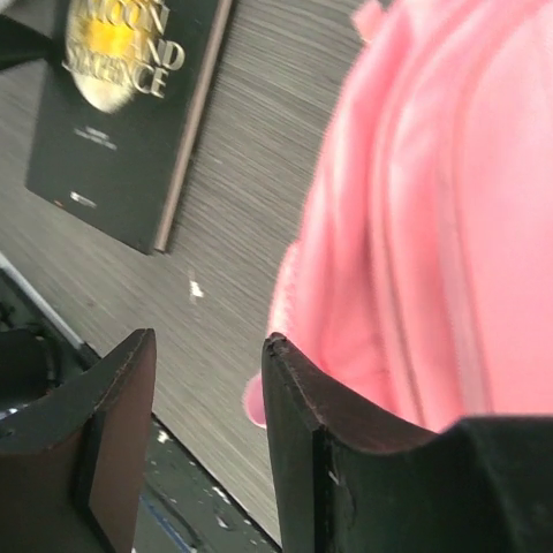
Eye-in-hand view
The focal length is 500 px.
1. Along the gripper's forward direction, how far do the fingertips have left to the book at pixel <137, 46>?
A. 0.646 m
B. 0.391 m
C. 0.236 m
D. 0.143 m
C
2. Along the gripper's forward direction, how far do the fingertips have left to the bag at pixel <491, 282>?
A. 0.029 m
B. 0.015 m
B
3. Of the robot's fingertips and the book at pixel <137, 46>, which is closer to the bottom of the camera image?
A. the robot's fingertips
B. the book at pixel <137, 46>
A
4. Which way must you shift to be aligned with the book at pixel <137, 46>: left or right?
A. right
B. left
B
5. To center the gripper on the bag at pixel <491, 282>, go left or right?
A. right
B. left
A
